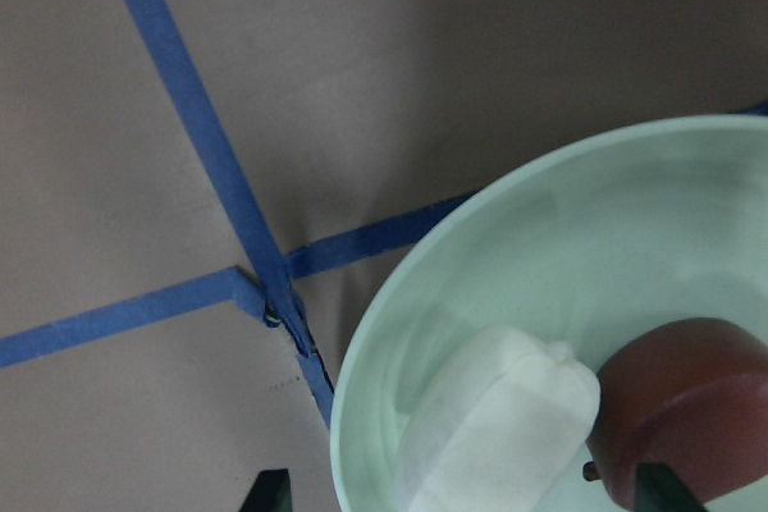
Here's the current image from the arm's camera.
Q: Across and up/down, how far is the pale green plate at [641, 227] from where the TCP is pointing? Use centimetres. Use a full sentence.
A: The lateral and vertical move bringing the gripper in line with the pale green plate at [641, 227] is 5.4 cm to the right and 6.9 cm up.
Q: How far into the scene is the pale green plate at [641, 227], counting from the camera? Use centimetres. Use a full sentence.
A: From the lens, the pale green plate at [641, 227] is about 17.3 cm away.
